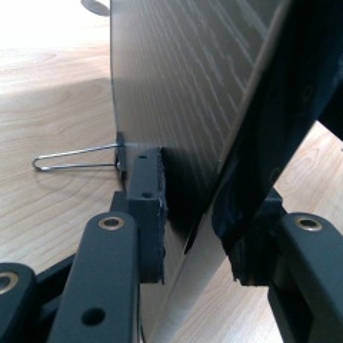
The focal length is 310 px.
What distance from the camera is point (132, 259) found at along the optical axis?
6.3 centimetres

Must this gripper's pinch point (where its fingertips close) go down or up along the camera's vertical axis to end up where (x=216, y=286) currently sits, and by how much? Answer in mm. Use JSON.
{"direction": "down", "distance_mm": 86}

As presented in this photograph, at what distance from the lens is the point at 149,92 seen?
0.528 ft

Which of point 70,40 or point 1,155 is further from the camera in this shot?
point 70,40

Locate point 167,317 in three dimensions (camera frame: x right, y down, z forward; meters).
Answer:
(-0.001, 0.056, 0.119)

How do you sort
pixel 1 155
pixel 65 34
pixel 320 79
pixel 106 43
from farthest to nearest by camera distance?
pixel 106 43 → pixel 65 34 → pixel 1 155 → pixel 320 79

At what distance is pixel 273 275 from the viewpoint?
0.264 ft

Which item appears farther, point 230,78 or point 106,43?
point 106,43

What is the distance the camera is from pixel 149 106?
6.36 inches

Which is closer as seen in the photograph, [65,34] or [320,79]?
[320,79]

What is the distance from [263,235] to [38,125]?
24.4cm

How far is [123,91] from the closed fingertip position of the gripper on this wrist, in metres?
0.159

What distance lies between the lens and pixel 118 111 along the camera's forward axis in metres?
0.286

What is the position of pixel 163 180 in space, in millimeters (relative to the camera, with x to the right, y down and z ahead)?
(-3, 3, 100)

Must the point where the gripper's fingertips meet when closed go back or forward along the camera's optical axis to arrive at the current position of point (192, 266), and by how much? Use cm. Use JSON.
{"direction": "back", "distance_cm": 2.3}

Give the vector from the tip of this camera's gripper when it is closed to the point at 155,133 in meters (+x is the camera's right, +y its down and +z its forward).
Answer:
(-0.013, -0.024, 0.029)

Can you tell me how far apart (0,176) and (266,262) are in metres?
0.208

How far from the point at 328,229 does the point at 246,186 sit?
2.4cm

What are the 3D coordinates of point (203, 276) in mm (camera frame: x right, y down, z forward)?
(9, 31, 92)

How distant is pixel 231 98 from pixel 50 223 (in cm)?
19.3

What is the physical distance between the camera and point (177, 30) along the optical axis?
0.309 ft

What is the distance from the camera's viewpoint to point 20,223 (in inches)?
8.23

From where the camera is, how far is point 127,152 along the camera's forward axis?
0.775 ft

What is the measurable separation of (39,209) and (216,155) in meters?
0.190

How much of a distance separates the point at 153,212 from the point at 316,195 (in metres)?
0.384

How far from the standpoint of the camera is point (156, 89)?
136 millimetres

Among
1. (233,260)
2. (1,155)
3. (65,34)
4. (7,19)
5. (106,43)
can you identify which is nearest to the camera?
(233,260)
